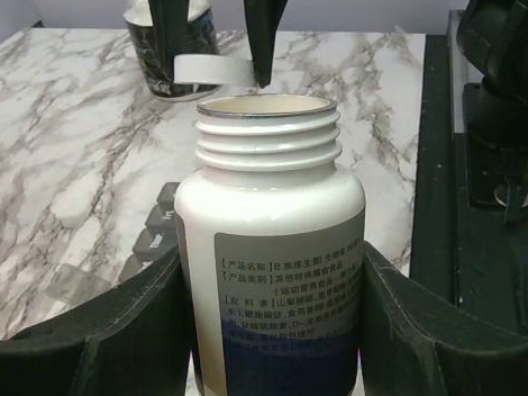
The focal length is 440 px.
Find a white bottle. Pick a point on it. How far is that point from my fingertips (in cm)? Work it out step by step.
Where the fingertips would meet: pixel (277, 253), depth ≈ 14.9 cm
White bottle: pixel (272, 215), depth ≈ 9.7 cm
Ahead = object depth − fingertip depth = 9.7 − 14.9 = -5.2 cm
Right of the fingertips ≈ 0.1 cm
Down from the fingertips ≈ -1.5 cm
Distance = √(ahead² + right² + down²) = √((-5.2)² + 0.1² + (-1.5)²) = 5.4 cm
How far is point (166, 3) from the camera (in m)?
0.194
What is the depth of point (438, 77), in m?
0.551
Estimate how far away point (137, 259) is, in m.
0.350
